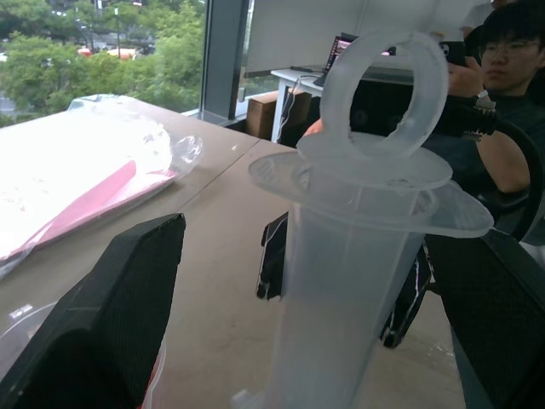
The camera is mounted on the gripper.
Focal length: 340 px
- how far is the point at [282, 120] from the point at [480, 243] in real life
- Looks like 1042 millimeters.
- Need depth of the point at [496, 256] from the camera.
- That's 68 millimeters.
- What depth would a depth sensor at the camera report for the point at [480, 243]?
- That's 73 millimeters.
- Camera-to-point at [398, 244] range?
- Its depth is about 84 millimeters.
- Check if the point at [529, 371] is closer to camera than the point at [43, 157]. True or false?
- true
